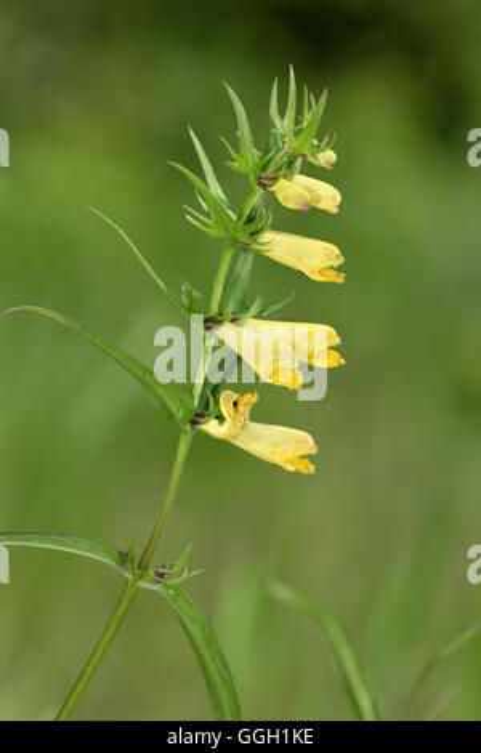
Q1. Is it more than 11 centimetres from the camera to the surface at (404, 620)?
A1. Yep.

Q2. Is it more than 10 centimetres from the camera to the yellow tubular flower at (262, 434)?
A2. Yep.

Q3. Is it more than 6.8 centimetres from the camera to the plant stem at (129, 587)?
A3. Yep.

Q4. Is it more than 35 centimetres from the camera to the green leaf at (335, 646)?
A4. Nope.

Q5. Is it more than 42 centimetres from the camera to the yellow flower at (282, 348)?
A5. Nope.

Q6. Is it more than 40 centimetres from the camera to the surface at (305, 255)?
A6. Nope.

